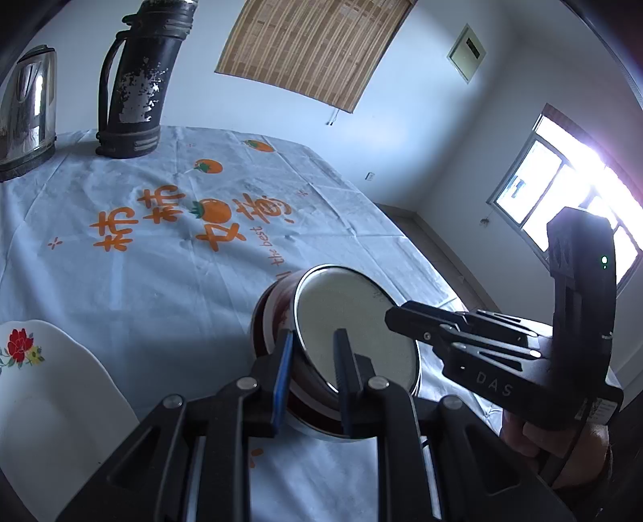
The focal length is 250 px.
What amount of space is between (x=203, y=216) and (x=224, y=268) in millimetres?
90

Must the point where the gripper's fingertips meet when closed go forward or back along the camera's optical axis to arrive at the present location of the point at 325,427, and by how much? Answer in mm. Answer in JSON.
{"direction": "back", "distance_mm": 23}

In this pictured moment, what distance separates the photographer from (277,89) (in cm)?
136.1

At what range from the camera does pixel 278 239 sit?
304mm

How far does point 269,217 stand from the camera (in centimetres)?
33.3

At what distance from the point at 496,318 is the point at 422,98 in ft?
8.678

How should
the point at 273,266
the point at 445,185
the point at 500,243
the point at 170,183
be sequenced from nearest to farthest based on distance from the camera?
the point at 273,266
the point at 170,183
the point at 500,243
the point at 445,185

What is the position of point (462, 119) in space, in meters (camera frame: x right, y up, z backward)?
(1.862, 1.948, -2.203)

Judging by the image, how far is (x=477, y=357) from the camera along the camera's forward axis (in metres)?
0.093

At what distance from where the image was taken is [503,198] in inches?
90.96

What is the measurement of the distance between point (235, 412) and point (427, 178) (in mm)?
3382

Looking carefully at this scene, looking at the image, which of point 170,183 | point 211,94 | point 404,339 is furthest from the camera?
point 211,94

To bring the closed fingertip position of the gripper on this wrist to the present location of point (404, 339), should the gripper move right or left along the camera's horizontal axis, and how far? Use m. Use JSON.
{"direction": "right", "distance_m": 0.069}

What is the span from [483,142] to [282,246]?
11.312 feet

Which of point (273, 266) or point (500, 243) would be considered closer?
point (273, 266)

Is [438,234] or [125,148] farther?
[438,234]

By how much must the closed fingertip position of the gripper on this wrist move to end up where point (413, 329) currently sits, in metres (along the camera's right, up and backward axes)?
(0.066, -0.001, -0.020)

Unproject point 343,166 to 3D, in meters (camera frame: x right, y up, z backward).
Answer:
(0.271, 1.016, -2.147)

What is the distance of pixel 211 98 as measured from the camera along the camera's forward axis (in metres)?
1.211

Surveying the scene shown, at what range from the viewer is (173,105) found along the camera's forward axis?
1108 mm

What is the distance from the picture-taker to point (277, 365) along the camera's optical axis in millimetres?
90

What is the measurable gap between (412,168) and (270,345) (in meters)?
3.014

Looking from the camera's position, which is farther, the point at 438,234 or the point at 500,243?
the point at 438,234

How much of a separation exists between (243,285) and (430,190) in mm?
3460

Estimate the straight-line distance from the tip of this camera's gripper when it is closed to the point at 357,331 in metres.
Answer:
0.050

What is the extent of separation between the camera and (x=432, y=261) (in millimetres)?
2625

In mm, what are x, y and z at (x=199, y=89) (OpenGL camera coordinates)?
(-735, 1195, -1119)
